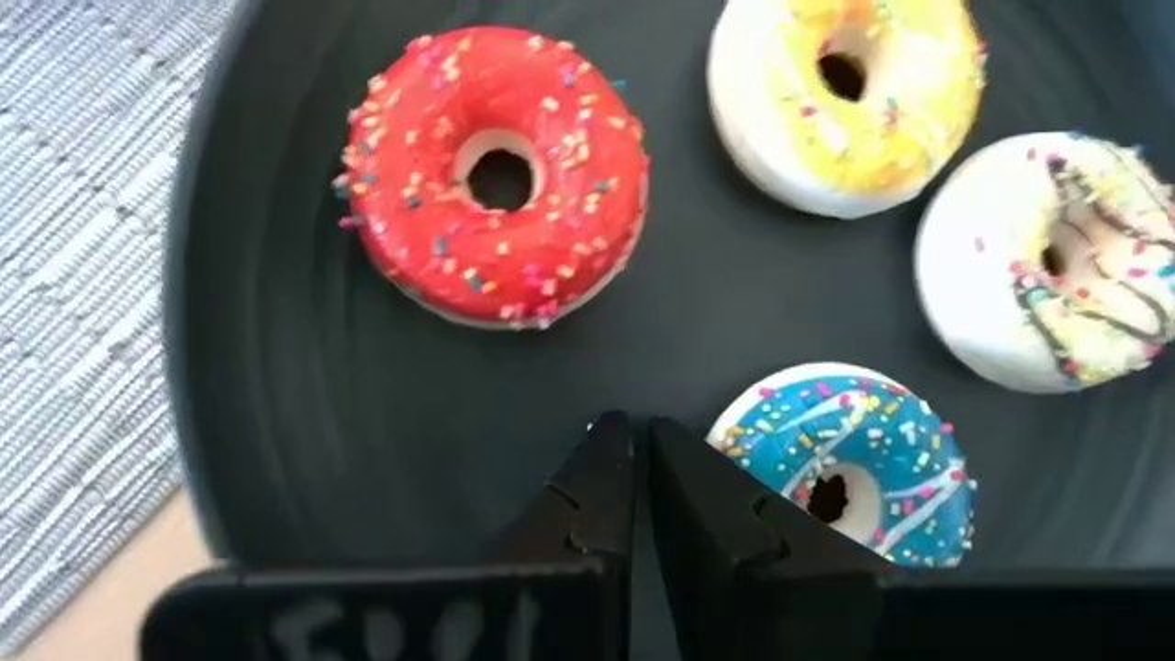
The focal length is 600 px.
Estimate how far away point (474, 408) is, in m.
0.104
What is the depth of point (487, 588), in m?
0.035
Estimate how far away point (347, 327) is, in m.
0.100
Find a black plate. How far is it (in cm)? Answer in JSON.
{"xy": [380, 423], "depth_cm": 10.1}
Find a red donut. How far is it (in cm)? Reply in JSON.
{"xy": [487, 89], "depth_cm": 9.1}
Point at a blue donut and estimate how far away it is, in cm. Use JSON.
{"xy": [827, 421], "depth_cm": 9.7}
